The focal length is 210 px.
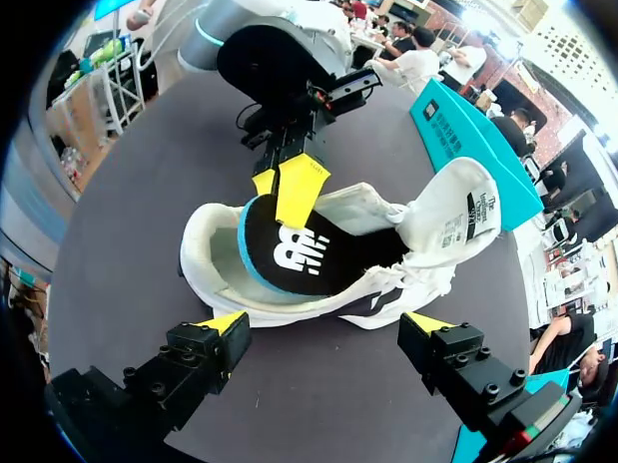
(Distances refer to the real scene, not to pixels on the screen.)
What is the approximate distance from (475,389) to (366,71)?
171mm

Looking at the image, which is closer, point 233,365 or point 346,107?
point 233,365

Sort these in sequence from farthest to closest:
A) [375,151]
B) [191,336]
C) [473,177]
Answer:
1. [375,151]
2. [473,177]
3. [191,336]

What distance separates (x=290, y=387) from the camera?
162 mm

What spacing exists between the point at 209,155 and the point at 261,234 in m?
0.224

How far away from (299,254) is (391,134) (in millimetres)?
403

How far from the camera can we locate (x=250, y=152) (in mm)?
282

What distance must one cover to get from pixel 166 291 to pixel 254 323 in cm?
10.1

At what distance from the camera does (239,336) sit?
0.296 feet

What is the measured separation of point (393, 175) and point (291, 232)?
27.9 cm

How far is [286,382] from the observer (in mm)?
163

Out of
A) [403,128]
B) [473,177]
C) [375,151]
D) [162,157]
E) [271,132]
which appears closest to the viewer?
[473,177]

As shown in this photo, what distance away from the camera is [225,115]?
311 mm

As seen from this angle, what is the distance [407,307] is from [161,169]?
0.356 metres

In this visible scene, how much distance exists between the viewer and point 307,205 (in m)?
0.122

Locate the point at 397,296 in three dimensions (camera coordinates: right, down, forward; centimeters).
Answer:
(7.8, 5.8, 16.7)

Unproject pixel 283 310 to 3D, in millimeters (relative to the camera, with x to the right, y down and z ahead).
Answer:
(-17, 49, 122)

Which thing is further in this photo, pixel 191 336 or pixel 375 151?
pixel 375 151

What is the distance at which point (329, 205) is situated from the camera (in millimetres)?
146

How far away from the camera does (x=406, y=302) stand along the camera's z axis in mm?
178

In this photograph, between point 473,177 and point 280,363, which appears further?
point 280,363

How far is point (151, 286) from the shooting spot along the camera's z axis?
0.563 ft

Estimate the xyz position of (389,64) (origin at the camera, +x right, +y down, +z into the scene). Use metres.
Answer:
(0.786, -1.753, 1.545)
